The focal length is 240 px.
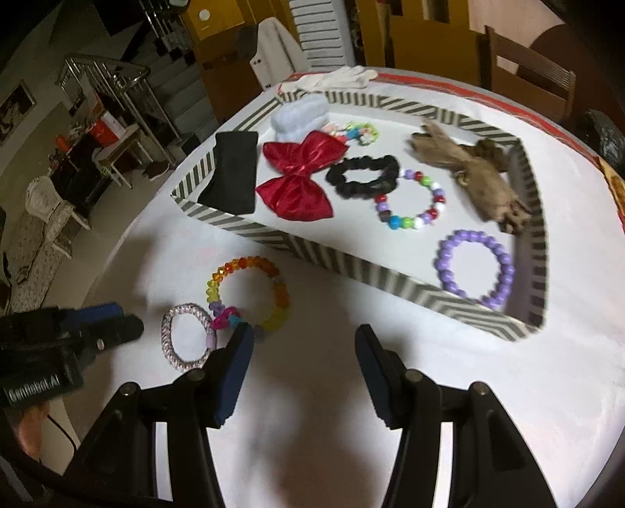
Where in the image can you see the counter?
[553,390]

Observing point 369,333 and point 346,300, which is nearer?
point 369,333

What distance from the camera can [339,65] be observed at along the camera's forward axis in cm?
74.6

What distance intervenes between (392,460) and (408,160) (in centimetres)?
25.6

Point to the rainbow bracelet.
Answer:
(250, 293)

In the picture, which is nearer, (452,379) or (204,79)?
(452,379)

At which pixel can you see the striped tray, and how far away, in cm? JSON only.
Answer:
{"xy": [351, 270], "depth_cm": 14.9}

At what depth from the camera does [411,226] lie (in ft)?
0.560

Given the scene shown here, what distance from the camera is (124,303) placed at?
0.209 m

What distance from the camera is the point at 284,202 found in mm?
195

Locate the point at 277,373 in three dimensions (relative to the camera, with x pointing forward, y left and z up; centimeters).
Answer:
(14.7, 1.6, -7.0)

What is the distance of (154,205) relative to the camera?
0.277 metres

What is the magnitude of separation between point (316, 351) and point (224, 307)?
7.9 cm

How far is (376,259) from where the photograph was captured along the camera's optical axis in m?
0.168

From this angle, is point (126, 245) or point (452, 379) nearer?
point (452, 379)

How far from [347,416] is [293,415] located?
34mm

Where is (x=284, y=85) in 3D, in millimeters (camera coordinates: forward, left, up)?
(368, 33, 356)

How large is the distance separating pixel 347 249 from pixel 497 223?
141 mm

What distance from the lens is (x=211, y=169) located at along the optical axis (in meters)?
0.243

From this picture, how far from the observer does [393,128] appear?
238mm
